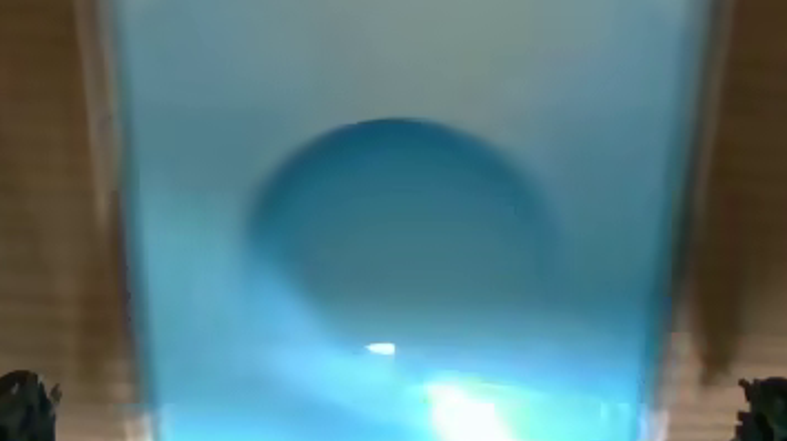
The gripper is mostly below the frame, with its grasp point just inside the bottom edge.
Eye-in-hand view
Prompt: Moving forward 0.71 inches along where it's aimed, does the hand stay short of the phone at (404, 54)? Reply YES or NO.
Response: NO

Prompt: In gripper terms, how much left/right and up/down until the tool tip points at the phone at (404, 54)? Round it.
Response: right 0 inches / up 2 inches

